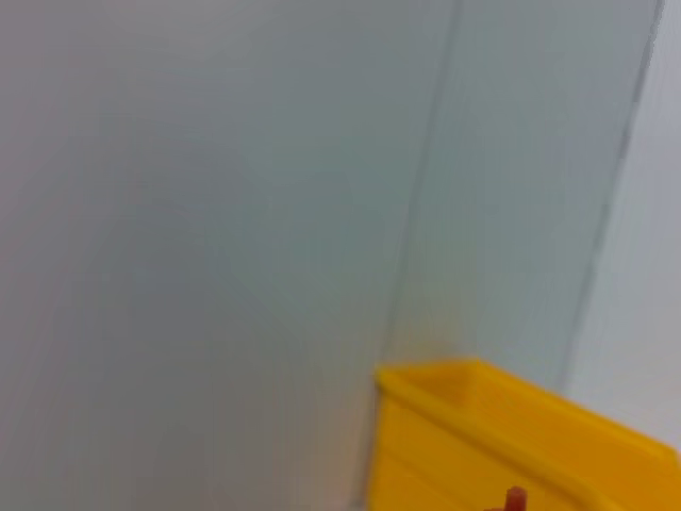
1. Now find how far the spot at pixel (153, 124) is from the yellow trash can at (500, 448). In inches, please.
The distance is about 11.9 inches.
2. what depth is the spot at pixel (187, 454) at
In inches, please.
15.5 inches, roughly.
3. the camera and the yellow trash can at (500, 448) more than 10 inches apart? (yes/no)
Yes.
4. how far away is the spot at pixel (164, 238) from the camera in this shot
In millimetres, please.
345 millimetres or so.
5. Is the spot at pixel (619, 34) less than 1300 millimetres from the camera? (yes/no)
Yes.
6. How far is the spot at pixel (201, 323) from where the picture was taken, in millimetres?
It's roughly 376 millimetres from the lens.
